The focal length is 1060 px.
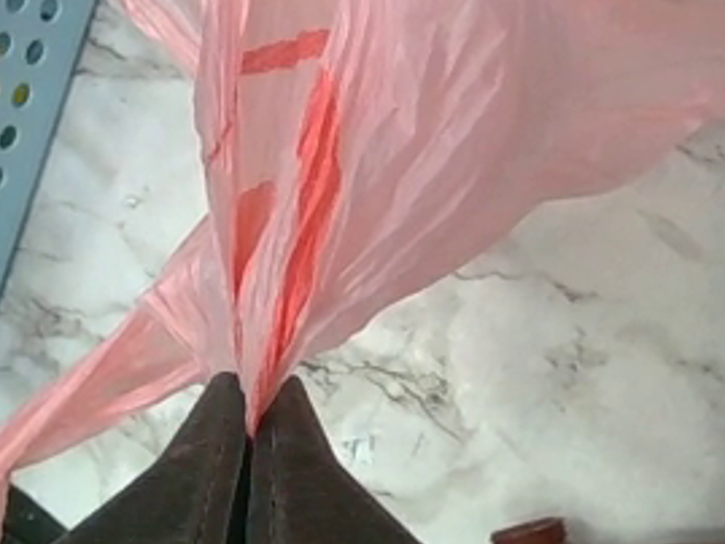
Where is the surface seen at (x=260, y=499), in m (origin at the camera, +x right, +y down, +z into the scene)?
(-0.010, 0.021, 0.098)

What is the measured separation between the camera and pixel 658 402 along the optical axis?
0.275m

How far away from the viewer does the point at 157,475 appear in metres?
0.105

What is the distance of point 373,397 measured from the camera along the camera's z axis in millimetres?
310

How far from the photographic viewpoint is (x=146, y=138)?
0.345 metres

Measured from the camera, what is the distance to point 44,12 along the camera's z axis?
32.5cm

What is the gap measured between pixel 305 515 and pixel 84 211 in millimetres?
283

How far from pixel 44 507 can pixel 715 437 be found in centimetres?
22.8

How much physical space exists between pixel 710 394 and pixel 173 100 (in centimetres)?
18.5

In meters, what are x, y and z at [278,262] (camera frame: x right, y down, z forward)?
(-0.010, -0.001, 0.130)

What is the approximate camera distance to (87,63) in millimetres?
354

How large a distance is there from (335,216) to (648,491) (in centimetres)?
17.5

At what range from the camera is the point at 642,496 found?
0.277 metres

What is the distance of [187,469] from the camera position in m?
0.105

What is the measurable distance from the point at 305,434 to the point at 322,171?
1.30 inches

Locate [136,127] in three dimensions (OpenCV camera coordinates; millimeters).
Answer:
(-75, -48, 347)

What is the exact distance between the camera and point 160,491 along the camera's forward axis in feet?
0.327
